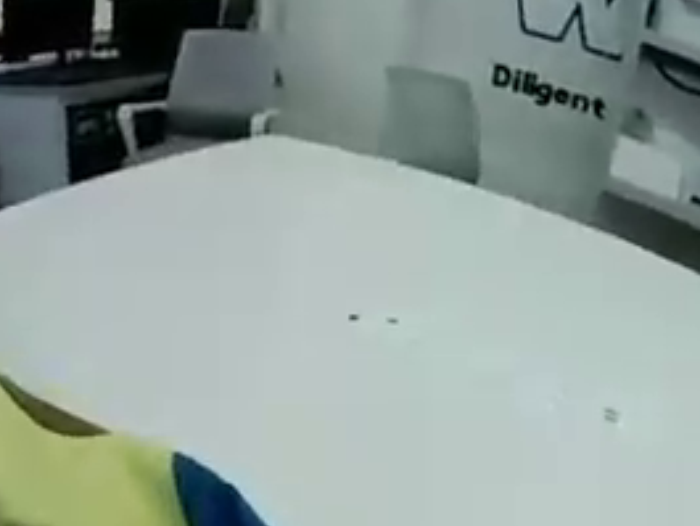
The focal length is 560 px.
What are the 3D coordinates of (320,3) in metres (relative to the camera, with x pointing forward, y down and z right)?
(2.386, -1.209, -0.103)

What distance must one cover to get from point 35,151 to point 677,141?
2.504 meters

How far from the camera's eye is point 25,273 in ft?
1.530

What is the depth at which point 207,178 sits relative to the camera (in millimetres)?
802

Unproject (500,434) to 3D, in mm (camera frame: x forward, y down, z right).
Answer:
(360, 113, 105)

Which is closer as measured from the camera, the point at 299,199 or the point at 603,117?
the point at 299,199

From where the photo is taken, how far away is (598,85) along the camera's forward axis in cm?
229.4

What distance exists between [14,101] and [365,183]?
1816 millimetres

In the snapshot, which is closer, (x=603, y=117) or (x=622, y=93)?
(x=622, y=93)

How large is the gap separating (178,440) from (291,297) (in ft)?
0.678

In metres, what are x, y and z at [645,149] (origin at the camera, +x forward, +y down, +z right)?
(1.749, -0.445, 1.033)

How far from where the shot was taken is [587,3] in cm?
219.3

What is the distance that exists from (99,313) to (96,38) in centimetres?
382.5

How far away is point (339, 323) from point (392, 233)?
246 millimetres

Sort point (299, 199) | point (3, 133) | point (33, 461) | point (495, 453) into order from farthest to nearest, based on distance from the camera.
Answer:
point (3, 133) → point (299, 199) → point (495, 453) → point (33, 461)

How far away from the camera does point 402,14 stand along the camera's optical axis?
2.303 m

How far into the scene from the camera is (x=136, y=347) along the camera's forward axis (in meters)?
0.386

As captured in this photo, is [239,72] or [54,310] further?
[239,72]

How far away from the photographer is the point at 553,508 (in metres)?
0.302

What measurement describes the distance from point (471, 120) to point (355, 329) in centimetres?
184.1

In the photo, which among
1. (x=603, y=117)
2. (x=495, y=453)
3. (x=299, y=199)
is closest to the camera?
(x=495, y=453)

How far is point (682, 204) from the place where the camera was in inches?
66.99

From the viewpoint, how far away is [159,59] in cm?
261.6
